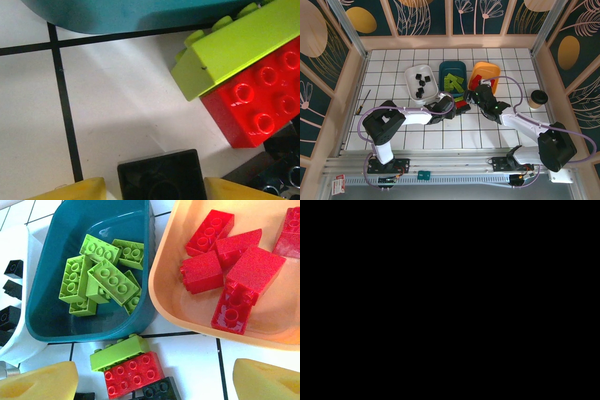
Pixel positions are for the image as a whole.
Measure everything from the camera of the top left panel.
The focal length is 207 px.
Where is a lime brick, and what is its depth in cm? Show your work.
Location: (245, 37)
Opposite edges: (230, 23), (254, 62)
Apparent size = √((254 − 230)² + (62 − 23)²) = 46 px
True size ≈ 1.9 cm
Depth = focal length × true size ÷ apparent size = 207 × 1.9 ÷ 46 = 8.5 cm
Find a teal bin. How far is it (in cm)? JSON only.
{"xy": [141, 7], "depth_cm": 8.0}
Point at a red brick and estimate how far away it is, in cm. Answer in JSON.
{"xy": [261, 105], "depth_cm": 9.3}
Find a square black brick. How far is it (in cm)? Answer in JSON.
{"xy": [164, 194], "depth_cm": 7.6}
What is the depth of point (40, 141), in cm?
9.4
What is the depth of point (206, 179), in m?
0.088
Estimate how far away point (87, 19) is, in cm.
8.7
